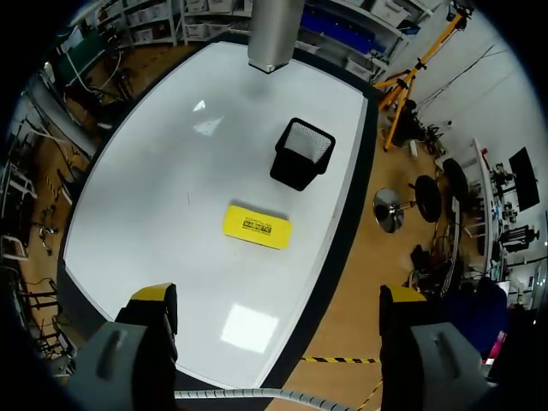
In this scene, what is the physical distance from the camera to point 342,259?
33.2 centimetres

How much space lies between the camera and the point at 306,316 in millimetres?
296

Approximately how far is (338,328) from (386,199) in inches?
42.40

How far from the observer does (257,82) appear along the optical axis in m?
0.389

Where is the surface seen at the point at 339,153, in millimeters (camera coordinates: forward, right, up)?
(378, 138, 126)

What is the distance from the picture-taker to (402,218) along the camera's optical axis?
4.219 ft

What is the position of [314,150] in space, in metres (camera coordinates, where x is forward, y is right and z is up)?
(0.298, 0.063, 0.103)

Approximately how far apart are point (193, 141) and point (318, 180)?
0.880 ft

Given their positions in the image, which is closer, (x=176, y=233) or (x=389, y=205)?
(x=176, y=233)

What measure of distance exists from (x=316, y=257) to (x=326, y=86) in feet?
1.537

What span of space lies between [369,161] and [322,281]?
0.300 meters

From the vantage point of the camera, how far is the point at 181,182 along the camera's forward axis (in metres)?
0.304

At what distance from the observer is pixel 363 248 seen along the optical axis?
1.199 metres

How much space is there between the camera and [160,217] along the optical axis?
284 mm

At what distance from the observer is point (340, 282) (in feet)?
3.671

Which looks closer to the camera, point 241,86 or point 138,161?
point 138,161

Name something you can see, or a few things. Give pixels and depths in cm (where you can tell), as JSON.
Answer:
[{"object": "holder", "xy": [301, 151]}, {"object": "eraser", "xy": [257, 226], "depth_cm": 28.5}]

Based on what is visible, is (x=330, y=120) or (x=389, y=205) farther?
(x=389, y=205)
